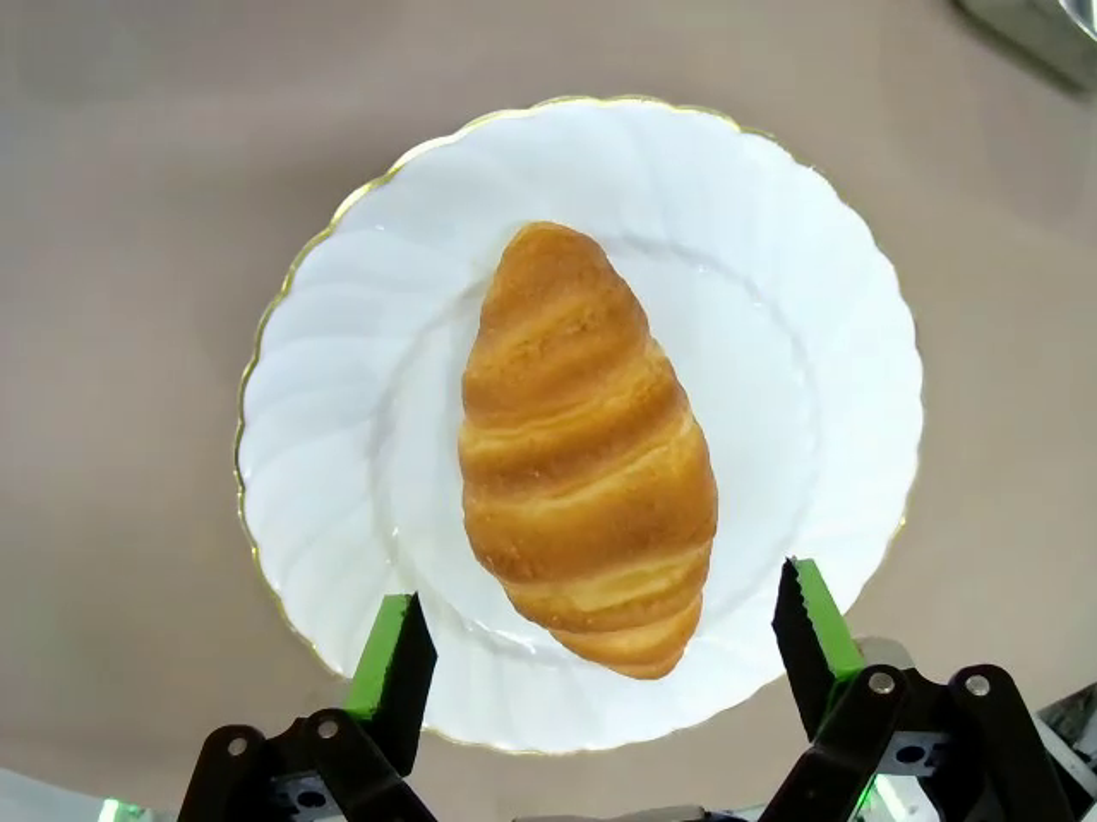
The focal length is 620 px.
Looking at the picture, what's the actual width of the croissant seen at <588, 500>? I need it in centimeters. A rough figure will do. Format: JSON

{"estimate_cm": 6}

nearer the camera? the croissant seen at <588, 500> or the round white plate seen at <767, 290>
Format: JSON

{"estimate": "croissant"}

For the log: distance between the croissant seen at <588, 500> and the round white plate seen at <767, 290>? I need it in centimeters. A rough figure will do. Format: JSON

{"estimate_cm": 8}

